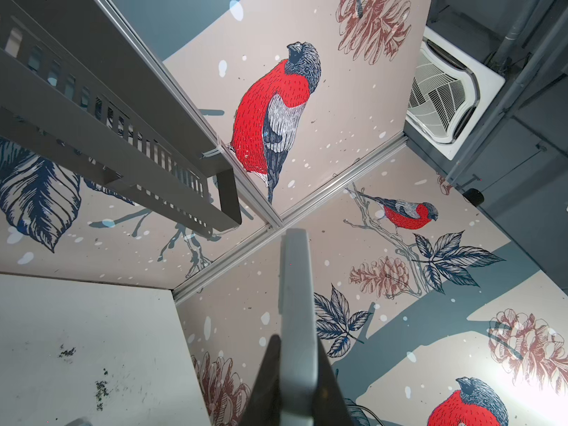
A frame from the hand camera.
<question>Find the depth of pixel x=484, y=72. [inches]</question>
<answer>About 62.7 in</answer>
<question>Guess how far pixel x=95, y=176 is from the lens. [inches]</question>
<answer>About 9.1 in</answer>
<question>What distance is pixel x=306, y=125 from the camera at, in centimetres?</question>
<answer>About 57.3 cm</answer>
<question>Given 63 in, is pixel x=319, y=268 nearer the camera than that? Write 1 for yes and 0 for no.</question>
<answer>1</answer>
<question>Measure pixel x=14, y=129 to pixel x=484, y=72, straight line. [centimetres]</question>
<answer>About 229.6 cm</answer>
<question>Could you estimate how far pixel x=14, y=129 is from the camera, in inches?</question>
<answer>About 7.0 in</answer>
